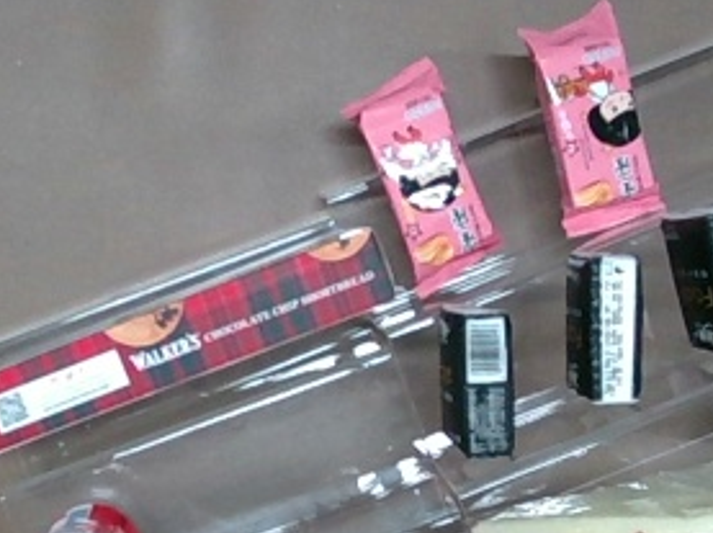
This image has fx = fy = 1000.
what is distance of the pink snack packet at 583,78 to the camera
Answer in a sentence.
From the viewpoint of this photo, the pink snack packet at 583,78 is 55.3 cm away.

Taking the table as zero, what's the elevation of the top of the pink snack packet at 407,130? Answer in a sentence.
Measured up from the table, the highest point of the pink snack packet at 407,130 is at 6.5 cm.

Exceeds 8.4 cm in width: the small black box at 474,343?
No.

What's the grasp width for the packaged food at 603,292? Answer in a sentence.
The estimated width of the packaged food at 603,292 is 3.7 cm.

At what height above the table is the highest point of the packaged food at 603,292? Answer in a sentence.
Measured up from the table, the highest point of the packaged food at 603,292 is at 14.3 cm.

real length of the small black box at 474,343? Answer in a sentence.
The maximum extent of the small black box at 474,343 is roughly 7.4 cm.

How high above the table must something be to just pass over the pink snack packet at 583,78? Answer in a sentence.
Measured up from the table, the highest point of the pink snack packet at 583,78 is at 6.5 cm.

